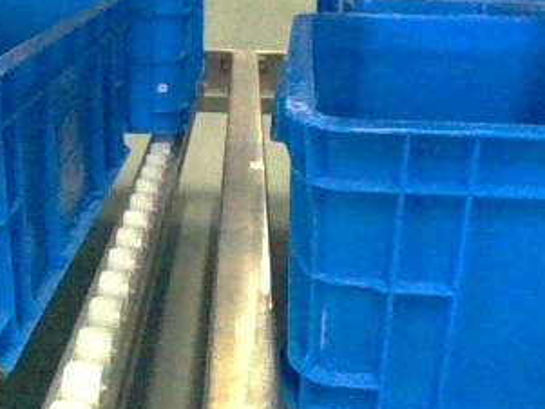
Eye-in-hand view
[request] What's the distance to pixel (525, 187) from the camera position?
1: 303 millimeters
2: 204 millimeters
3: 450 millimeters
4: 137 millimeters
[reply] 1
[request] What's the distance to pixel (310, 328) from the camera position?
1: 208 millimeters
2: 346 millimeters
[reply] 2
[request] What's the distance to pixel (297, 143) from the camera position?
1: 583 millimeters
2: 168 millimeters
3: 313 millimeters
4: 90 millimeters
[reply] 3
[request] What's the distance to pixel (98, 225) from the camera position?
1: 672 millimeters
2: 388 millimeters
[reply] 1
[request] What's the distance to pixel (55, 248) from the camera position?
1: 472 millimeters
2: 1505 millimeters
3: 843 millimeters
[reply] 1
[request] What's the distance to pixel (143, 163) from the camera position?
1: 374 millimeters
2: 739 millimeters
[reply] 2
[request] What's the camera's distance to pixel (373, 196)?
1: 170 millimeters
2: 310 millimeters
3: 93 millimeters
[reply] 2
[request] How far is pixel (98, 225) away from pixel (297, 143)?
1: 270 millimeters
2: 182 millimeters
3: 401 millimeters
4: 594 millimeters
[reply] 3
